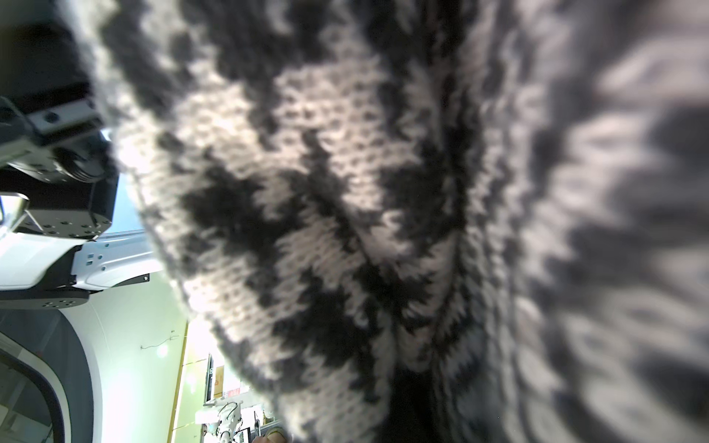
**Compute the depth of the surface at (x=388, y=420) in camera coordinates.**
7 cm

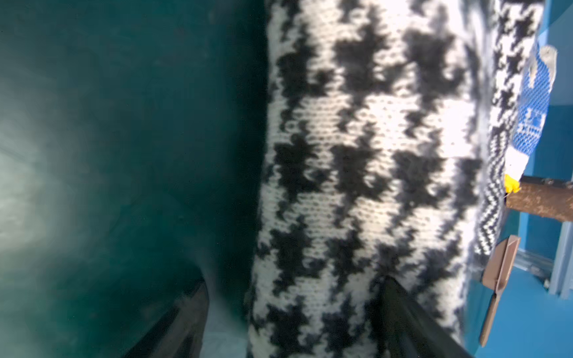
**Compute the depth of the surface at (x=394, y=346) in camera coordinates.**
8 cm

